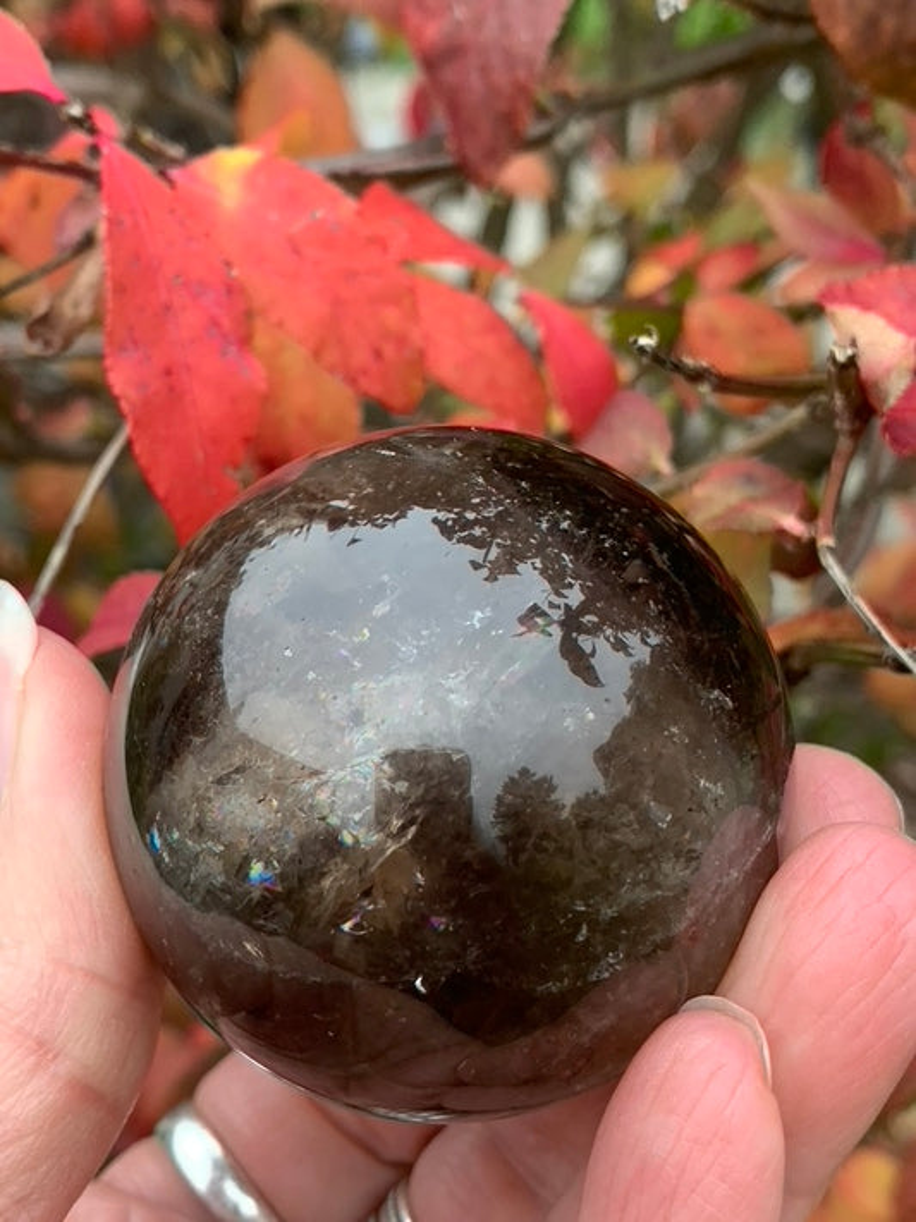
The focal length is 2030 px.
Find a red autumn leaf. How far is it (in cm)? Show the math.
Position in the image: (174, 344)
Edge pixels: (116, 145), (212, 516)
Apparent size = √((212 − 116)² + (516 − 145)²) = 383 px
True size ≈ 3.9 cm
Depth = focal length × true size / apparent size = 2030 × 3.9 / 383 = 20.7 cm
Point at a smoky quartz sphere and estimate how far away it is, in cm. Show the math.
Position in the image: (447, 774)
Edge pixels: (293, 1078), (597, 464)
Apparent size = √((597 − 293)² + (1078 − 464)²) = 685 px
True size ≈ 6.1 cm
Depth = focal length × true size / apparent size = 2030 × 6.1 / 685 = 18.1 cm
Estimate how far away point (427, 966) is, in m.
0.177
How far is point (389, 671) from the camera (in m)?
0.177
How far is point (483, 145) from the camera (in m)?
0.229
